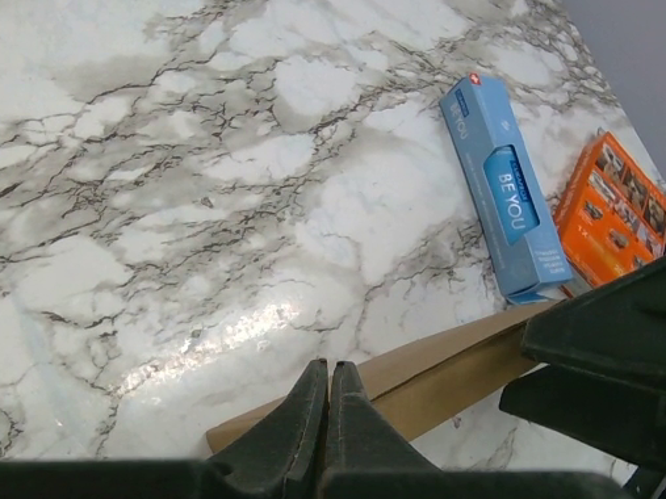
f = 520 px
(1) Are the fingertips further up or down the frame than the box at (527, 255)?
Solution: down
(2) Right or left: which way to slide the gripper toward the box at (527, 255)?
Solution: right
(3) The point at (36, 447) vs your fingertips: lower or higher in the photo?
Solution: lower
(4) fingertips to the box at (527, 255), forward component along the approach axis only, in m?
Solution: 0.161
